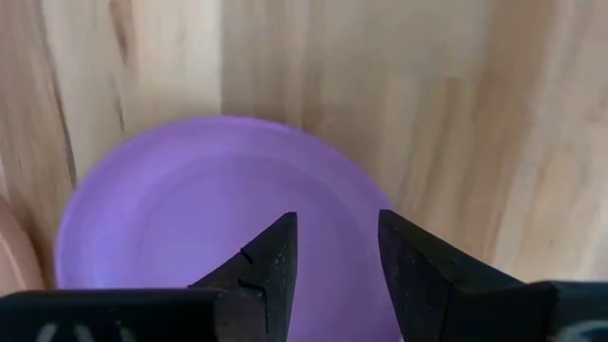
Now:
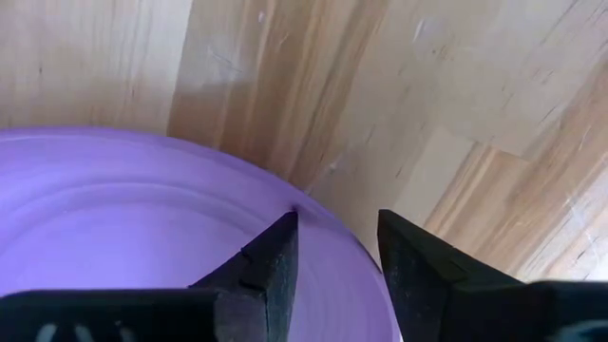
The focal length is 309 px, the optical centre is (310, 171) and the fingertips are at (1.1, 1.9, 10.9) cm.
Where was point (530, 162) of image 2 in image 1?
[475, 83]
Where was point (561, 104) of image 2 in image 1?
[481, 33]
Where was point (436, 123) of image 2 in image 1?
[388, 74]
